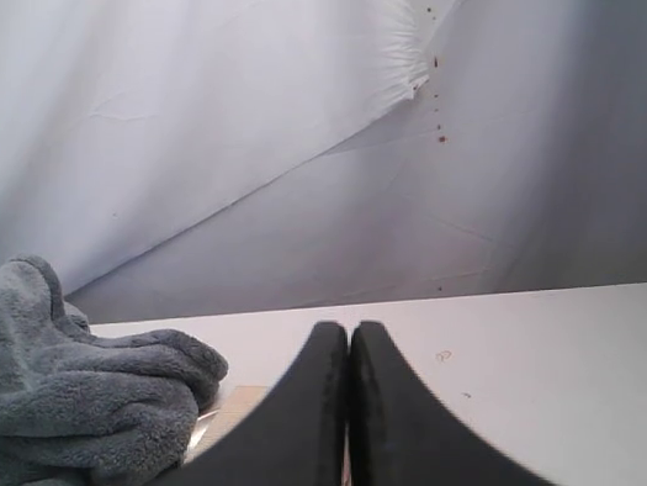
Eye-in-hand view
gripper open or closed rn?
The gripper looks closed, with its two fingers almost touching.
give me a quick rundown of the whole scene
A white tabletop sits in front of a hanging, wrinkled white sheet with some small reddish-brown spots on it. A fuzzy grey cloth is heaped on the left, next to a flat-looking tan item partly hidden by the gripper. The dark gripper fingers reach in from the bottom centre.
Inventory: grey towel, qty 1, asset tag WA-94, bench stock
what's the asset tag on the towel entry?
The asset tag listed for the towel is WA-94.
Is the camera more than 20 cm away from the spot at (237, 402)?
Yes
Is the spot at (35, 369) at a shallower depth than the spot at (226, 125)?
Yes
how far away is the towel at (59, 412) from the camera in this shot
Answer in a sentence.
Relative to the camera, the towel at (59, 412) sits at a depth of 42.4 cm.
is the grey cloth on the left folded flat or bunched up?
Bunched up
